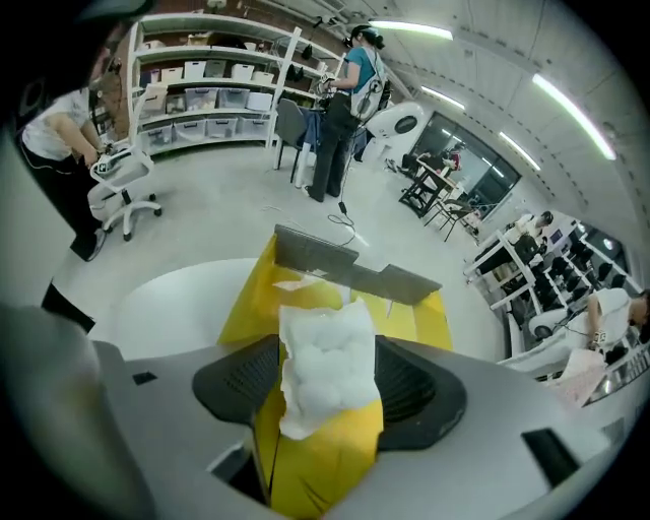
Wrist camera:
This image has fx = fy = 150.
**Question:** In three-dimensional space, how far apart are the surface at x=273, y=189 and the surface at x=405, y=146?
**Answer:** about 516.3 cm

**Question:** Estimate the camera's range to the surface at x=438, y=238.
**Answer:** about 213.0 cm

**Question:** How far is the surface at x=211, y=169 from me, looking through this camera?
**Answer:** about 138.7 cm

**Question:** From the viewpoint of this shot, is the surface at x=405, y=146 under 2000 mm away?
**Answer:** no

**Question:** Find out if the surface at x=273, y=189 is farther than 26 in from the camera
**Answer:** yes

